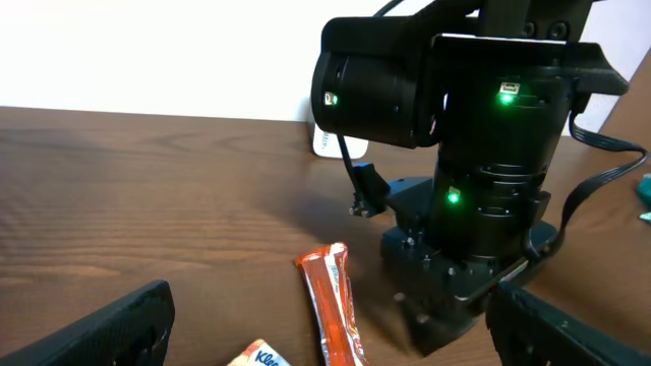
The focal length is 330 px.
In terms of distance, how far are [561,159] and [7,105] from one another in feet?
3.34

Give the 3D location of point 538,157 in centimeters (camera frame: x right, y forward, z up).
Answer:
(10.3, 15.9, 1.3)

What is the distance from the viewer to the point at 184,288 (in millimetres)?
281

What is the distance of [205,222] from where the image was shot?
0.35m

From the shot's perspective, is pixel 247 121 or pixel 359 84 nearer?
pixel 359 84

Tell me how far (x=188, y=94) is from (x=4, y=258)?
13.61 inches

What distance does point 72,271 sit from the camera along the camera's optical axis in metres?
0.27

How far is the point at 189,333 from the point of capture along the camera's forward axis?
24.9 centimetres

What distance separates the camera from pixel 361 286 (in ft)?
1.05

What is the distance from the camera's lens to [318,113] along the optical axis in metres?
0.19

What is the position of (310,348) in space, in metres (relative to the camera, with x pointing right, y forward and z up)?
(-0.013, 0.258, -0.129)

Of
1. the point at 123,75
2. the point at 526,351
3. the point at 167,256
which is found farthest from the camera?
the point at 123,75

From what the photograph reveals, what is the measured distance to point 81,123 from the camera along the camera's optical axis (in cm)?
47.6

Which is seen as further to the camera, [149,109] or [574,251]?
[149,109]

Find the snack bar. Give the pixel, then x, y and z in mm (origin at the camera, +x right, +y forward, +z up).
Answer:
[335,299], at (6, 278, -97)

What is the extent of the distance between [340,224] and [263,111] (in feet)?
0.97

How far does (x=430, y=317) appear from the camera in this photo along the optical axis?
203 millimetres

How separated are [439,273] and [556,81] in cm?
11.3
